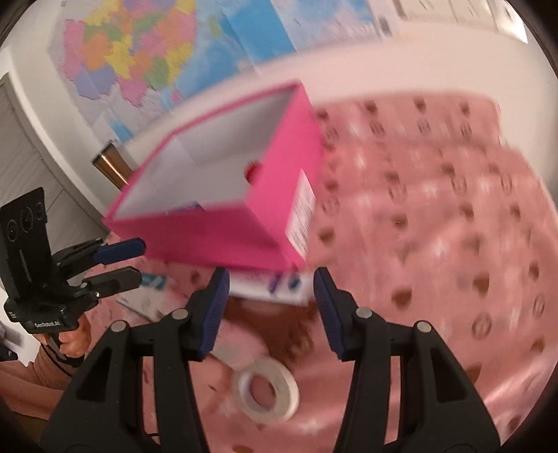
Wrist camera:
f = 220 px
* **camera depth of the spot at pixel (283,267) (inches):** 7.5
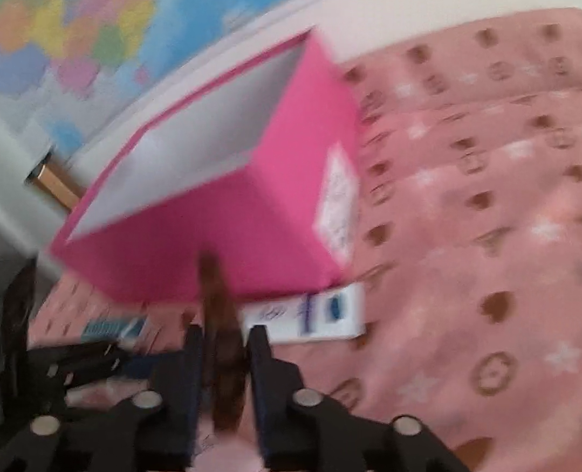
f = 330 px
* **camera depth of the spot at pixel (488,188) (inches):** 7.7
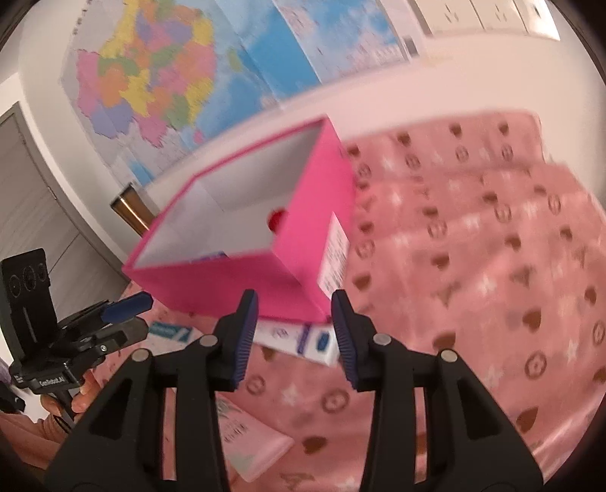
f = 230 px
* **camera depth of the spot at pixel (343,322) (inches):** 3.5
